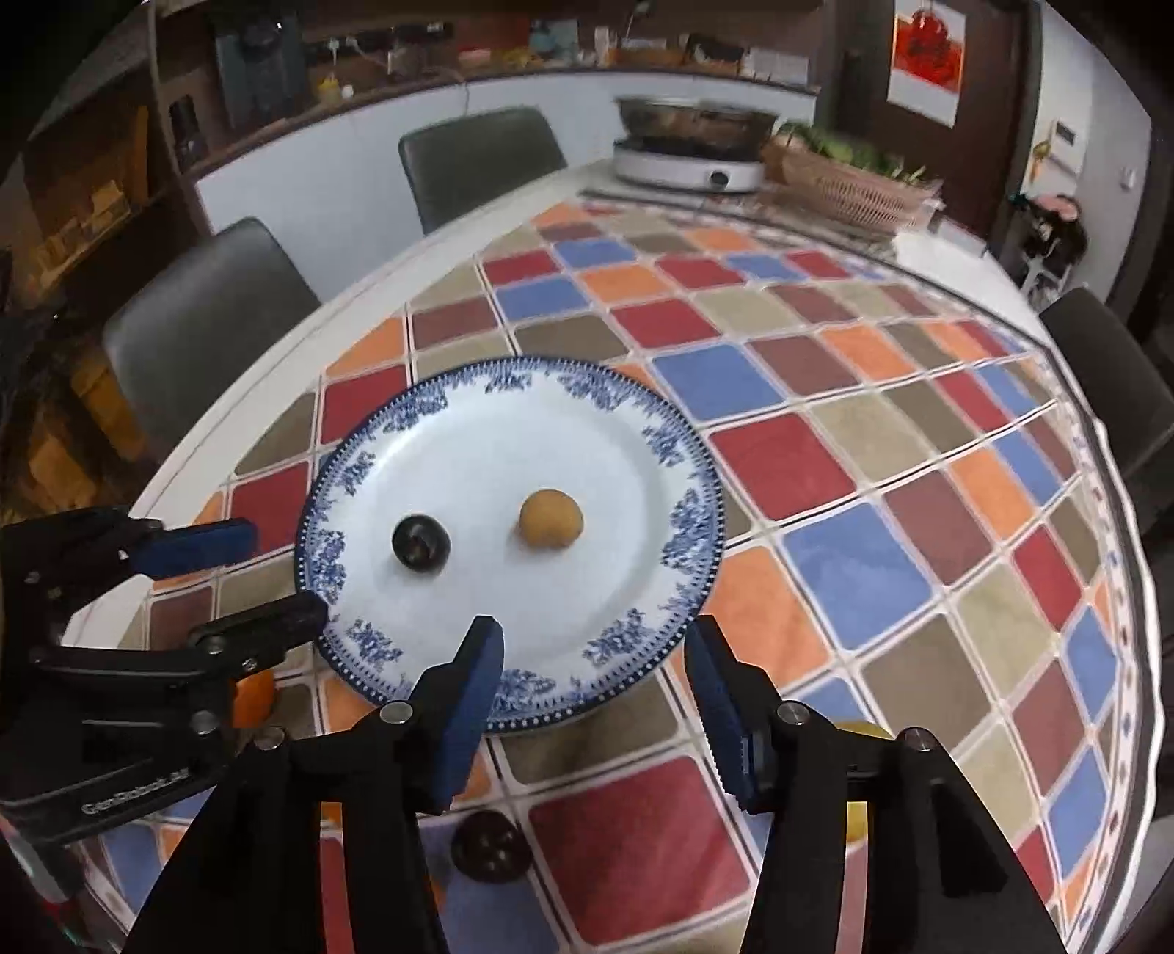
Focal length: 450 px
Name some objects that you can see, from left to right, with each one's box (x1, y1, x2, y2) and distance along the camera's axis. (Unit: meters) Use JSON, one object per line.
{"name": "blue and white plate", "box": [296, 357, 723, 732], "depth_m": 0.247}
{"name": "dark purple round fruit", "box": [392, 514, 451, 572], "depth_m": 0.191}
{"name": "dark gray chair", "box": [399, 107, 566, 234], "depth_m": 0.620}
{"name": "dark purple round fruit", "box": [451, 810, 533, 884], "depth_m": 0.117}
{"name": "brown round fruit", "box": [518, 489, 583, 549], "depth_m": 0.197}
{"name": "white portable stove", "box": [613, 137, 764, 194], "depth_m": 0.496}
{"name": "pink woven basket", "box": [762, 139, 940, 235], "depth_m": 0.421}

